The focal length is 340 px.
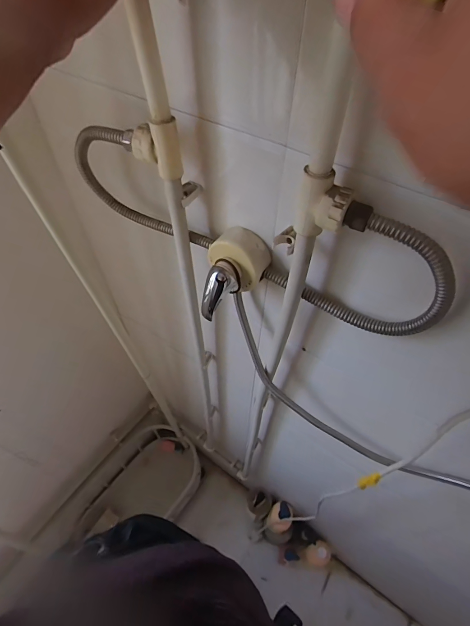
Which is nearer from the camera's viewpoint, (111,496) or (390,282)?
(390,282)

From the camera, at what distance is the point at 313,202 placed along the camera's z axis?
1.004 feet

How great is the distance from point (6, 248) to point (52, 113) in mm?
365

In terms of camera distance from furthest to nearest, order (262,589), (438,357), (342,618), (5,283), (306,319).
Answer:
(262,589) → (342,618) → (5,283) → (306,319) → (438,357)

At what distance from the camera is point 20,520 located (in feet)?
3.384

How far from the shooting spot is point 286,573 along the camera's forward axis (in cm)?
133.9

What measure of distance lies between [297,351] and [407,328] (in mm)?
214

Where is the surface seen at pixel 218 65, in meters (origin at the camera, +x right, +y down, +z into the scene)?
(-0.015, -0.238, 0.328)

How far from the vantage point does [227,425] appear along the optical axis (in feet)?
3.499

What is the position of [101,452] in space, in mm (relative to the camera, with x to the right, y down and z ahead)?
(-488, 513, 1247)

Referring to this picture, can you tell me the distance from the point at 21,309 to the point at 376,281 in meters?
0.798

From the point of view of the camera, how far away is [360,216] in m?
0.297

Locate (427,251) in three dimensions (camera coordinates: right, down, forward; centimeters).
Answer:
(16.3, -5.2, 28.8)

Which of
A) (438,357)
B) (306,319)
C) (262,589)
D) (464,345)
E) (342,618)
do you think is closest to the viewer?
(464,345)

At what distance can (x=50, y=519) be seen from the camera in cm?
114.7

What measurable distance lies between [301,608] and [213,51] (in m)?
1.673

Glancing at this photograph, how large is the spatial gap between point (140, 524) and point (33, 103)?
0.722 metres

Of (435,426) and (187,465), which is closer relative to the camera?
(435,426)

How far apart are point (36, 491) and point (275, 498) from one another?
0.803 meters

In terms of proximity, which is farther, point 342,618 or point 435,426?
point 342,618

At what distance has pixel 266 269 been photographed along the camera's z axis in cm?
46.1

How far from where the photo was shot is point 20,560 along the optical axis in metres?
1.057

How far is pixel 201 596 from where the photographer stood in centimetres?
28.8
